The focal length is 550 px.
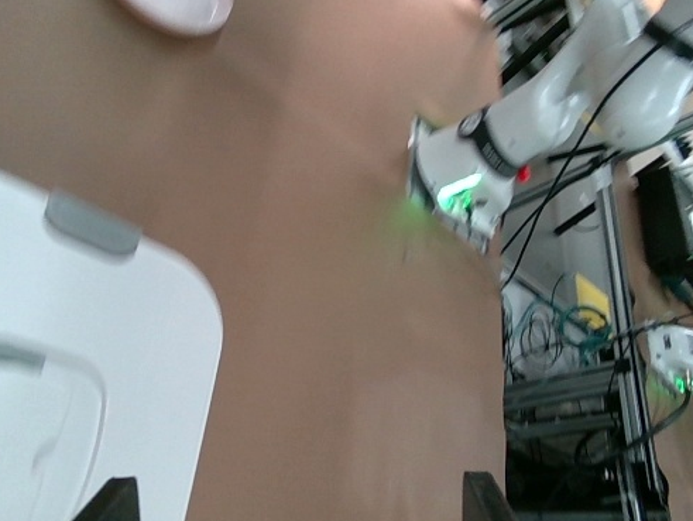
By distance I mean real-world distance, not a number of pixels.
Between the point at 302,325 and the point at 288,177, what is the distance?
21.2 centimetres

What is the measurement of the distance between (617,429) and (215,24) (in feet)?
4.93

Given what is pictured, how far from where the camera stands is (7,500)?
11.84 inches

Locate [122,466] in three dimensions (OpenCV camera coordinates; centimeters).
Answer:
(-14.6, 13.4, 34.7)

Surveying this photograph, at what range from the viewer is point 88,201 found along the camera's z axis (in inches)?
21.60

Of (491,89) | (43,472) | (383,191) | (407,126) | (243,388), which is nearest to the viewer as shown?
(43,472)

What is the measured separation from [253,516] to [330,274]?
0.32 metres

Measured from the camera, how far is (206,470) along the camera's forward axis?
0.54m

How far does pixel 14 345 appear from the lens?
331mm

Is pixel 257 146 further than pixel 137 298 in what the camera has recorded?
Yes

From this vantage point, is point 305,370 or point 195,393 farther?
point 305,370

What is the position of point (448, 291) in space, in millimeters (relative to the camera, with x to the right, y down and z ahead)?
(172, 53, 932)

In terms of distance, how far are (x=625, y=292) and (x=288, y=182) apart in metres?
1.26

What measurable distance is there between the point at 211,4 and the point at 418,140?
1.461ft

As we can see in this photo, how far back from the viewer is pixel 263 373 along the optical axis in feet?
2.04

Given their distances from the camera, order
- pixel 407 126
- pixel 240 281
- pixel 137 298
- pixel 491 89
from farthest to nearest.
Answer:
pixel 491 89, pixel 407 126, pixel 240 281, pixel 137 298

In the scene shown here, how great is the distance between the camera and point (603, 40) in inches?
32.87

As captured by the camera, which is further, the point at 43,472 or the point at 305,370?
the point at 305,370

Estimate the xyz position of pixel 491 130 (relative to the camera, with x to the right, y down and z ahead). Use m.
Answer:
(0.250, -0.223, 0.952)

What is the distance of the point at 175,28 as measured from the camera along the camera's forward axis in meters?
0.69

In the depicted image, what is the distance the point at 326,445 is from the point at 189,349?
297 mm

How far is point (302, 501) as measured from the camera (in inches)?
23.63

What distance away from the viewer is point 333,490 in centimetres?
63.3
